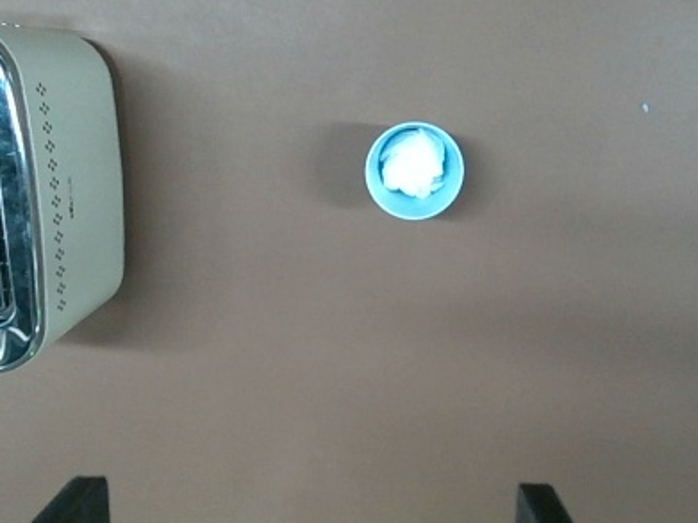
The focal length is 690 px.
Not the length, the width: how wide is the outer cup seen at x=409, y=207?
8 centimetres.
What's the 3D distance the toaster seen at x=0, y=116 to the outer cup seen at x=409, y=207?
31 centimetres.
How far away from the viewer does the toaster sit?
45 centimetres.
